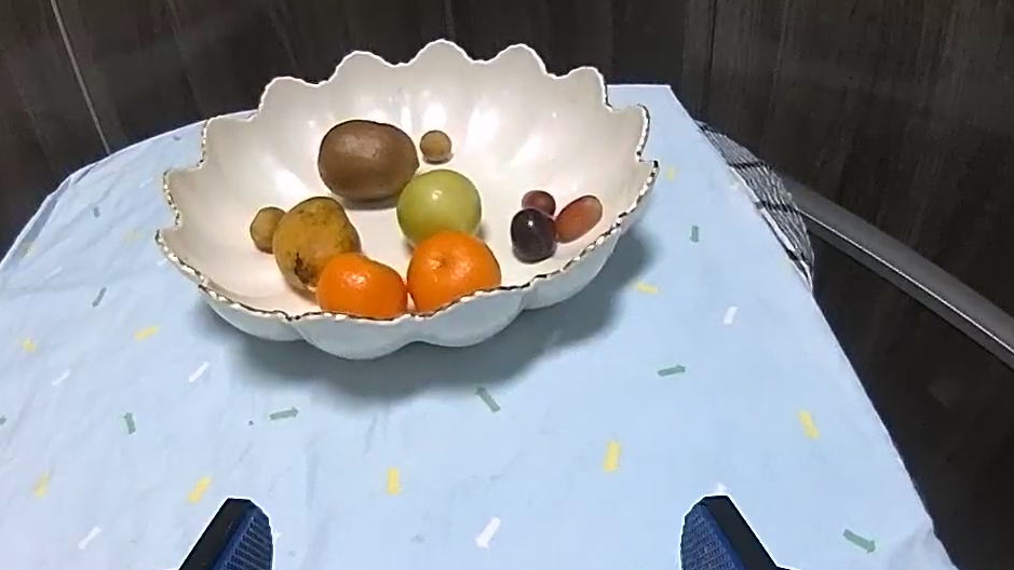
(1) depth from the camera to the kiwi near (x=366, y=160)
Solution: The depth is 15.5 in.
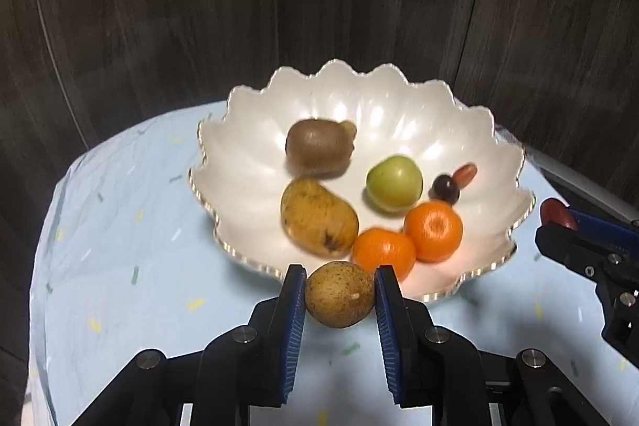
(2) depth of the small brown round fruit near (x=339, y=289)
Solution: The depth is 4.1 in.
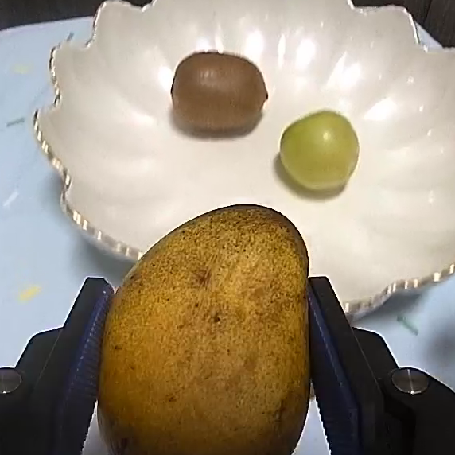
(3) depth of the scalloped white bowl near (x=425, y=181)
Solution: The depth is 11.6 in.
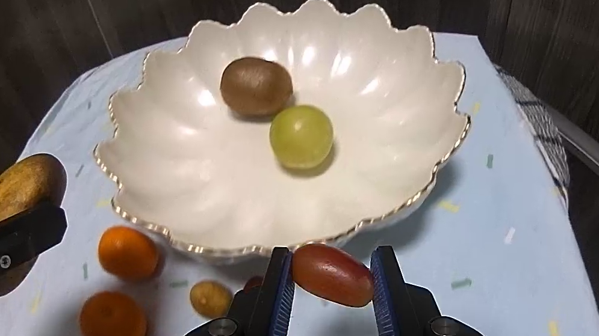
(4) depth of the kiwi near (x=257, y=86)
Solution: The depth is 11.8 in.
